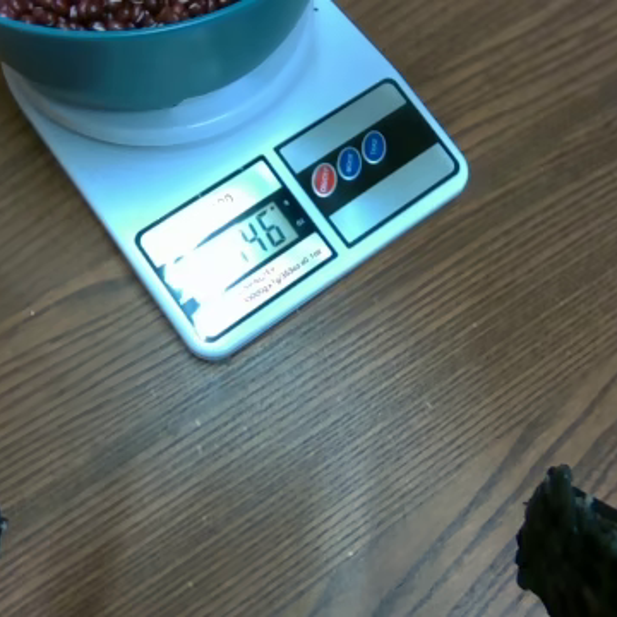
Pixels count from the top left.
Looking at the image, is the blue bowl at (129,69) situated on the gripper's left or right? Left.
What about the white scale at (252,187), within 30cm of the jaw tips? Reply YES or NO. YES.
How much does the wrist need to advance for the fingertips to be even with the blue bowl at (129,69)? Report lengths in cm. ~13cm.
